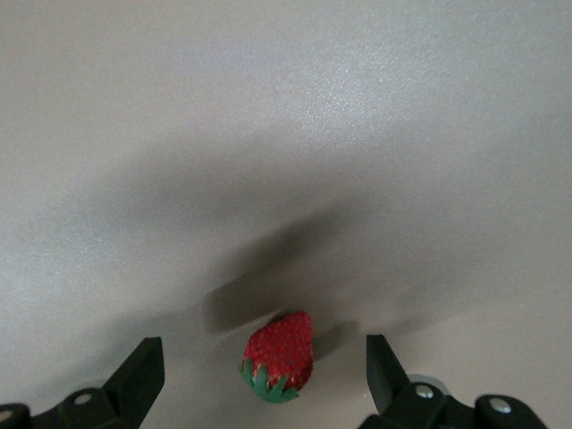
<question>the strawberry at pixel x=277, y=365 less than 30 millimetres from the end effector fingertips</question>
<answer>yep</answer>
